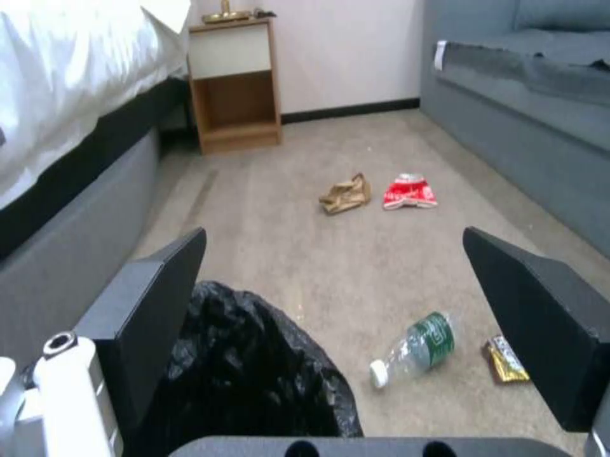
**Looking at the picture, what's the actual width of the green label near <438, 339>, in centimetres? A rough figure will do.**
5 cm

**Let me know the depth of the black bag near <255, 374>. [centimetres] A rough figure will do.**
27 cm

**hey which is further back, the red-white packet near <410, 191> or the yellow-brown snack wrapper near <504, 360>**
the red-white packet

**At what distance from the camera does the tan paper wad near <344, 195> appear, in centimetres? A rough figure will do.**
100 cm

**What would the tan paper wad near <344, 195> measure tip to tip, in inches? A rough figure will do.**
7 in

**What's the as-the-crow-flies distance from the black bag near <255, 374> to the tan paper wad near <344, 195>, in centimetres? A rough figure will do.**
77 cm

